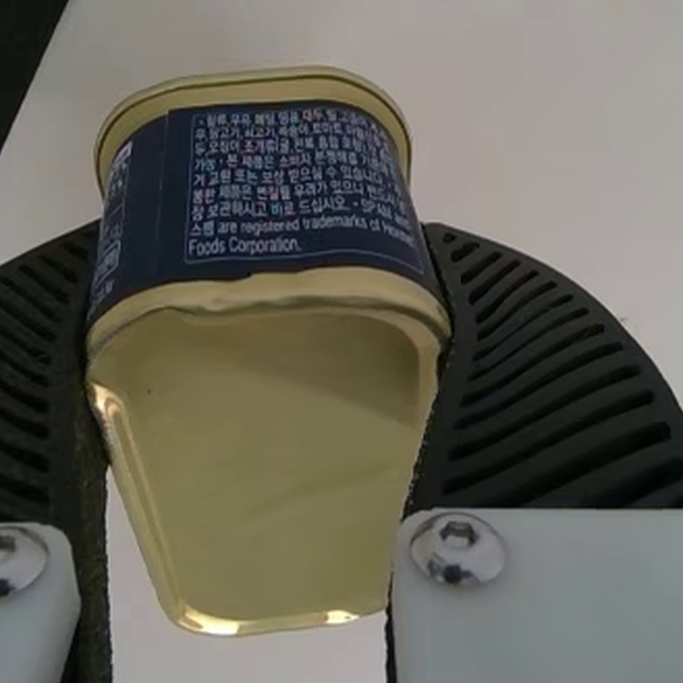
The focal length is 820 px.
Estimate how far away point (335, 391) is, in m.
0.10
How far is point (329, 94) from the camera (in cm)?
11.9
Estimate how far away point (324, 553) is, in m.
0.12
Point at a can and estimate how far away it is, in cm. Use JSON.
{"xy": [268, 322], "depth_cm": 9.4}
